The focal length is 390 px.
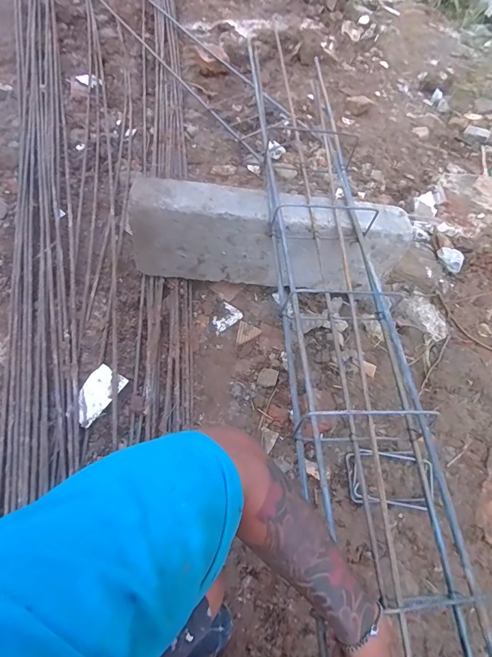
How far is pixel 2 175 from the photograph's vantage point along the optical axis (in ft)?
3.541

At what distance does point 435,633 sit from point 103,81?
1765 millimetres

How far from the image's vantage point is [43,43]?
1.448 m

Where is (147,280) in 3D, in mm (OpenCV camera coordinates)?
(-235, -115, 929)

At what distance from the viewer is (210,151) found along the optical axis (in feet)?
4.209

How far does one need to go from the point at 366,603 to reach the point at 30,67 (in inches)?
68.09

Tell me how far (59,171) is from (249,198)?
61.7 cm

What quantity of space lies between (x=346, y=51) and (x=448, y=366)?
5.097ft

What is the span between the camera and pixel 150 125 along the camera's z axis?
4.187 feet

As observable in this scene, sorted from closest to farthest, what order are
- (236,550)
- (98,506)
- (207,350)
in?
(98,506) < (236,550) < (207,350)

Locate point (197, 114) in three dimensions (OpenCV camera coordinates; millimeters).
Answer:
(-171, -746, 1355)

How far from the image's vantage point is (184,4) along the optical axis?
182.9 cm

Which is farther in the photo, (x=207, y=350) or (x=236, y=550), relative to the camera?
(x=207, y=350)

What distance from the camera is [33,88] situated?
1273 millimetres

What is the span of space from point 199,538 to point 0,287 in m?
0.874

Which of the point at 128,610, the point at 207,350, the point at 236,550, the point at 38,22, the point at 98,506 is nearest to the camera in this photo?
the point at 128,610

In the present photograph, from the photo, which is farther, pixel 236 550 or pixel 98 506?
pixel 236 550

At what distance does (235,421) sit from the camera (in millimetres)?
814

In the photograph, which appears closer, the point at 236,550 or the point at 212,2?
the point at 236,550

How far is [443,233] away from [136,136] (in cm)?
100.2

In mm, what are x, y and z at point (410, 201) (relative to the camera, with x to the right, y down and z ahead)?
(534, -409, 1259)

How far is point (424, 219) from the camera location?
121.4 centimetres

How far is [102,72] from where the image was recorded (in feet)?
4.646
